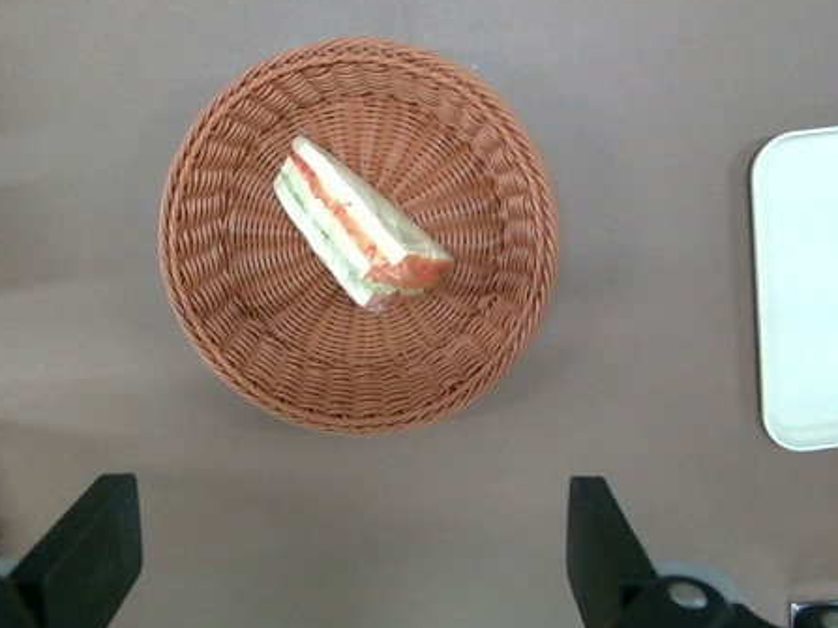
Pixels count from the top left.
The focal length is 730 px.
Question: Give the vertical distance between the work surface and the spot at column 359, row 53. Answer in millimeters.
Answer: ~57 mm.

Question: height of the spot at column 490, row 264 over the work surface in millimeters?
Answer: ~17 mm.

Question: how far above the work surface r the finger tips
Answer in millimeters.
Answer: ~431 mm.

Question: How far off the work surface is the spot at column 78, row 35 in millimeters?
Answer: ~0 mm.

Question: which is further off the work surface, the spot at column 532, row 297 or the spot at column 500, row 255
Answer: The spot at column 532, row 297.

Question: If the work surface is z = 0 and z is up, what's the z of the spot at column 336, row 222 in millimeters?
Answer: ~98 mm.

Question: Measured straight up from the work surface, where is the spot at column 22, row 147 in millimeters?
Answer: ~0 mm.

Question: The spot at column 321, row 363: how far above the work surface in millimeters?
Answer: ~15 mm.

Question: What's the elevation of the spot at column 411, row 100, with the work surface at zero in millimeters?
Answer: ~18 mm.

